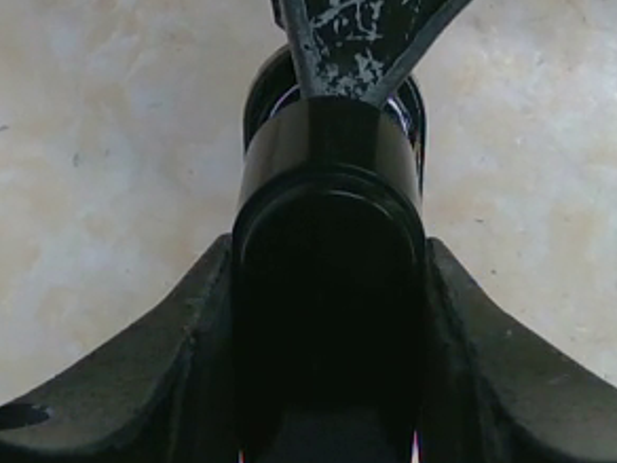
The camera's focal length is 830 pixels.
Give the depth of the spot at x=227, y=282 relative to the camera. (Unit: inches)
4.8 in.

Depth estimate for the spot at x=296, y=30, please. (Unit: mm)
Around 141 mm.

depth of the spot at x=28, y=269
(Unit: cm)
28.0 cm, roughly.

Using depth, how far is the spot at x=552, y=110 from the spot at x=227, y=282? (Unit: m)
They're about 0.176 m apart.

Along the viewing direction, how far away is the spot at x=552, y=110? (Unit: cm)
Looks like 26.4 cm.

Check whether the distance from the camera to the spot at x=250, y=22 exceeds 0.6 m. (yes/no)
No.

